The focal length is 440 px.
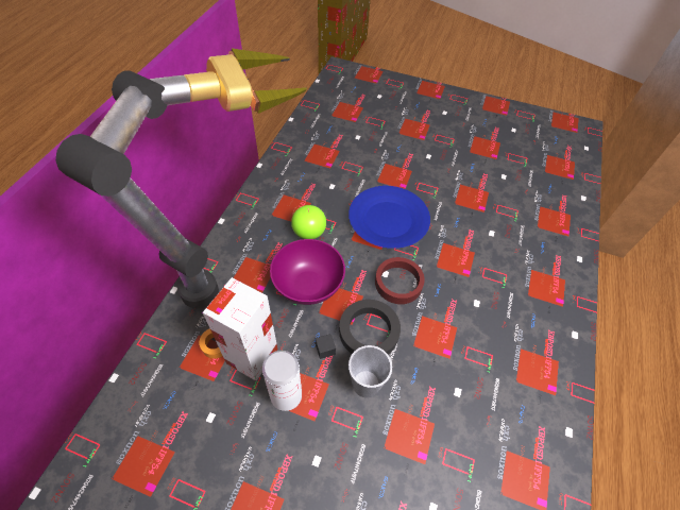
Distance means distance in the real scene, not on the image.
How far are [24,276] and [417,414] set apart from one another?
83.0 centimetres

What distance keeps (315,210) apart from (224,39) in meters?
0.773

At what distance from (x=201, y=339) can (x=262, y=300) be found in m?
0.218

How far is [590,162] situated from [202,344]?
3.320 ft

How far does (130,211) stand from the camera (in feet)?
1.904

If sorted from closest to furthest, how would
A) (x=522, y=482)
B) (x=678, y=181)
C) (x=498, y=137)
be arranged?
(x=522, y=482) → (x=498, y=137) → (x=678, y=181)

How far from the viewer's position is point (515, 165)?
3.604 ft

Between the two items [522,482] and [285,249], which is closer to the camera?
[522,482]

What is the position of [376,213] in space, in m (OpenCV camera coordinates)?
(0.082, -0.094, 0.988)

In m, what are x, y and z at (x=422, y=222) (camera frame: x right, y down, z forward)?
(0.179, -0.071, 0.965)

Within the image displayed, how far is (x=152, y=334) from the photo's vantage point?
808 mm

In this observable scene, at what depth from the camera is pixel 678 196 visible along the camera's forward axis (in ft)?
5.264

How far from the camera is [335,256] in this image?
0.870 metres

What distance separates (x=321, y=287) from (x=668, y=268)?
69.79 inches

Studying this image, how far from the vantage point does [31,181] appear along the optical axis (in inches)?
33.97

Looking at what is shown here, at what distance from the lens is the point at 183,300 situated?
2.709 feet

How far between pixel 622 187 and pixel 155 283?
1.767 meters

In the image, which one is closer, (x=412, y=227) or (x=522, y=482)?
(x=522, y=482)

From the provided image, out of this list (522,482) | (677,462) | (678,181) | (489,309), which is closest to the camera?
(522,482)

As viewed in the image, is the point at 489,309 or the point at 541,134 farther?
the point at 541,134

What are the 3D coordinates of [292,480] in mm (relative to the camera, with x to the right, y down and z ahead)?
(-72, 345, 677)

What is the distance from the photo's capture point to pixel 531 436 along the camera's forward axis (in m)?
0.727

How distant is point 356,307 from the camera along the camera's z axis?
82.6 cm
